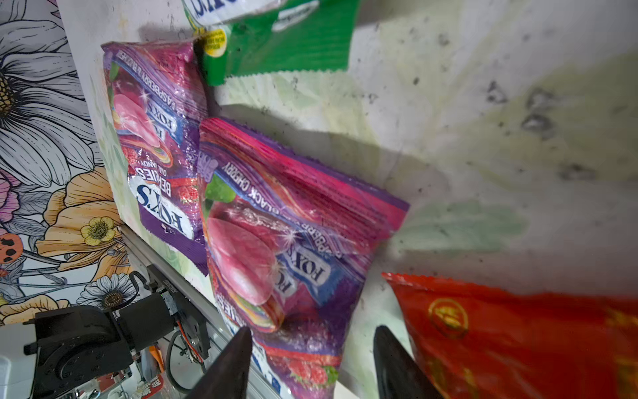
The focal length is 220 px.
As a shutter curtain closes across the frame starting from the left, which is hidden last, the purple packet at [151, 72] or the orange-red packet at [499, 344]? the orange-red packet
In an image editor, if I drag the purple packet at [151, 72] horizontally until it overlaps the gripper, which direction, left or right, do I drag? right
Between the green packet at [297, 38] and the orange-red packet at [499, 344], which has the larger pixel column number, counting from the image's left edge: the orange-red packet at [499, 344] or the green packet at [297, 38]? the orange-red packet
When a scanner sweeps this picture from top to bottom, does it reach the orange-red packet at [499, 344] later than the green packet at [297, 38]? yes
Suppose the green packet at [297, 38] and the purple packet at [151, 72] were aligned directly in front of the lens, one behind the other. Which would be hidden, the purple packet at [151, 72] or the green packet at [297, 38]? the purple packet
